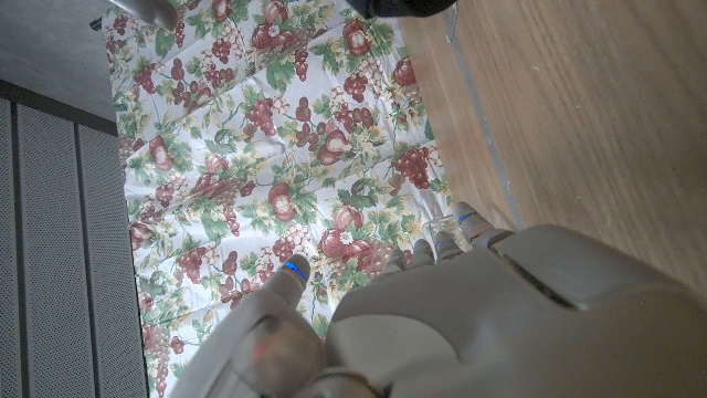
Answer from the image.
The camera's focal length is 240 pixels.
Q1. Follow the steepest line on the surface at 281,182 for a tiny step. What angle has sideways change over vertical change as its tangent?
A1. about 5 deg

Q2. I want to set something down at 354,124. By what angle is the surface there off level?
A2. about 89 deg

